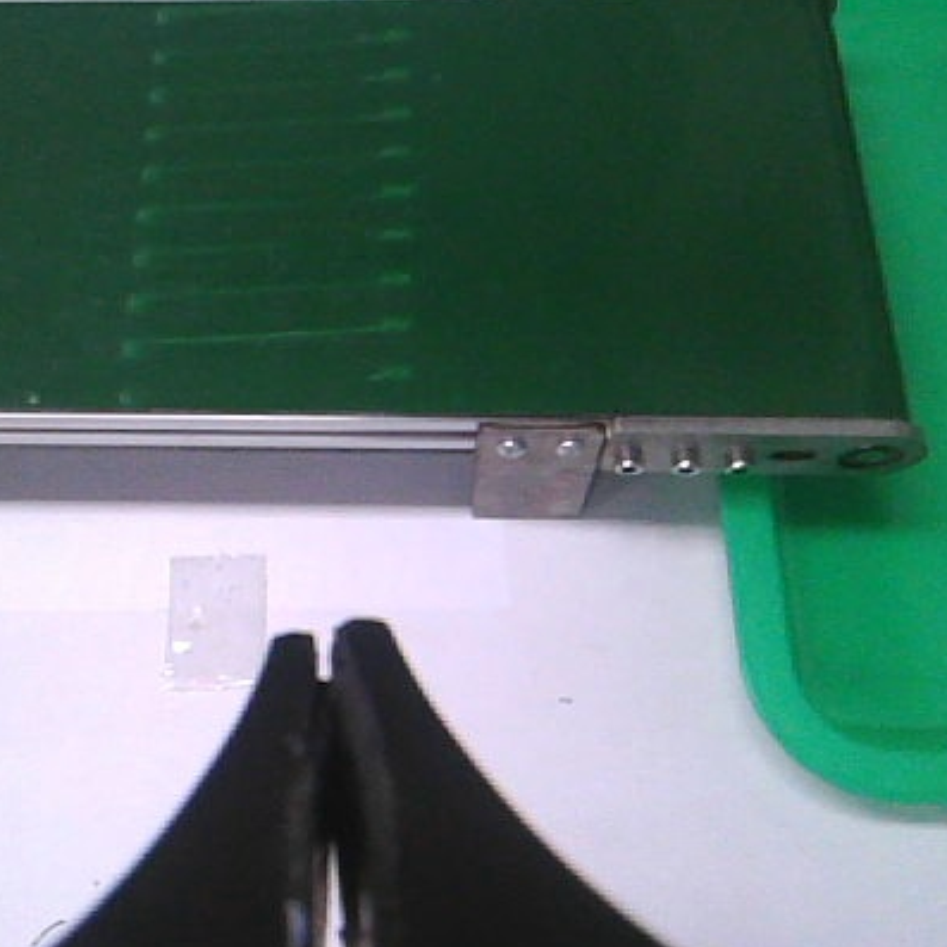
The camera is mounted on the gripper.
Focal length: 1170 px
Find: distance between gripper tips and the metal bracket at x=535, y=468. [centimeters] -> I'd put it at 22 cm.
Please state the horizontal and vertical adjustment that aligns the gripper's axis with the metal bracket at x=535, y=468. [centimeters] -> It's 6 cm right and 6 cm down in the gripper's frame.
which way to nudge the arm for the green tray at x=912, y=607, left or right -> It's right for the green tray at x=912, y=607.
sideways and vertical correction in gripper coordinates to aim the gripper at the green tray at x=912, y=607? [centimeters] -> The alignment correction needed for the green tray at x=912, y=607 in the gripper's frame is 17 cm right and 11 cm down.
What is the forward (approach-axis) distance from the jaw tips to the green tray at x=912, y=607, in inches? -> Something like 8 in.
